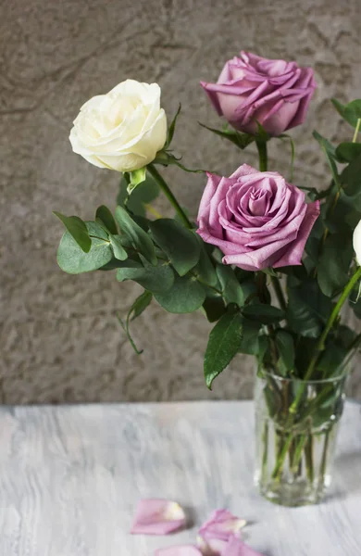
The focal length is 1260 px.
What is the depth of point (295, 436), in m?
1.076
